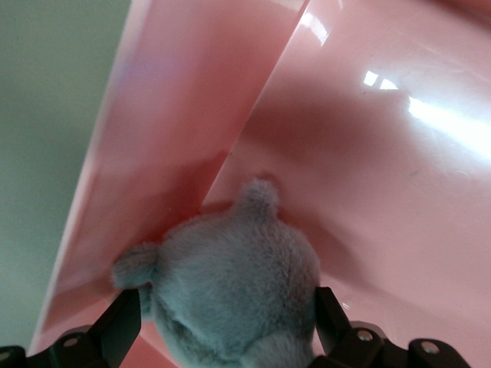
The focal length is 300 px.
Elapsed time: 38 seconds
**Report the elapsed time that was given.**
38 seconds

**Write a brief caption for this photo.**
Grey plush toy in a pink bin

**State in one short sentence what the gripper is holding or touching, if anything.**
The gripper has a fuzzy grey plush toy between its black fingers.

**How much distance separates the camera from the grey plush toy seen at (x=226, y=294)? [inches] Leave out the unit.**
5.1

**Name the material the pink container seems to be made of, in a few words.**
Smooth, glossy plastic

